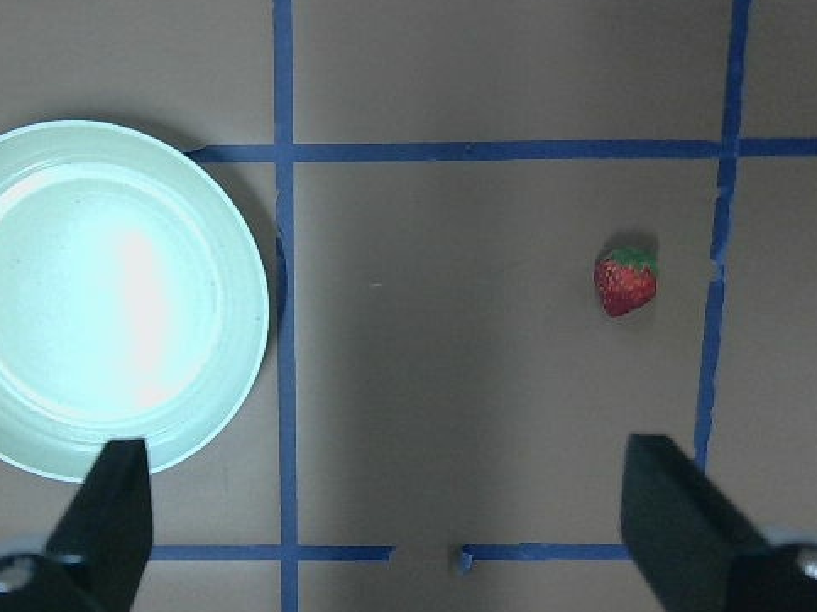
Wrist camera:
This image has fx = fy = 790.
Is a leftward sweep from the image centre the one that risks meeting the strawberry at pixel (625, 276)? No
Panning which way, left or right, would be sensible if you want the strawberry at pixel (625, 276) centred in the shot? Right
